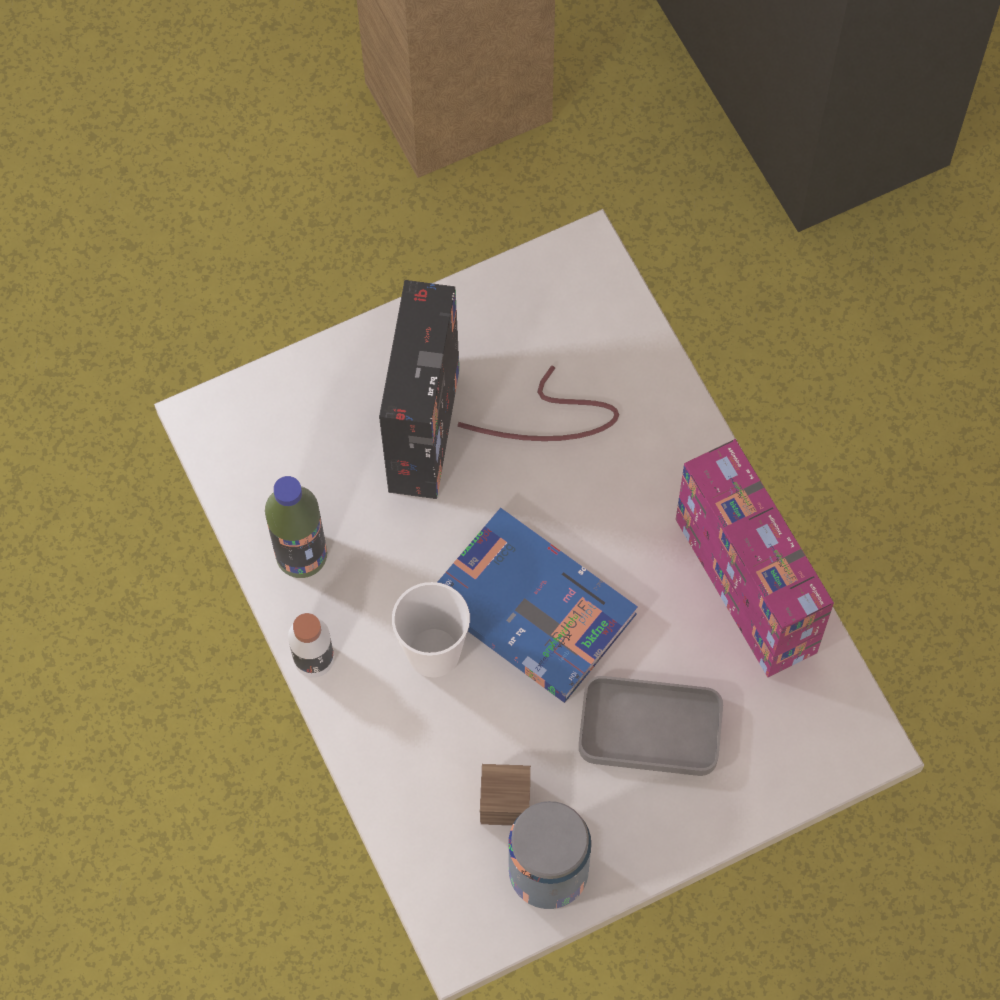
In this image, the depth of the jar at (549, 855) is roughly 2.56 m.
Seen from the camera, the book at (537, 604) lies at a depth of 2.79 m.
The range from the camera to point (611, 693) is 2.77 m.
Comparing point (534, 22) with point (621, 741), the object at greater depth is point (534, 22).
Going straight from the tray at (651, 725) to the bottle at (295, 528) covers 0.45 m.
The tray at (651, 725) appears at a camera distance of 2.75 m.
The distance from the camera to point (577, 623) is 2.78 m.
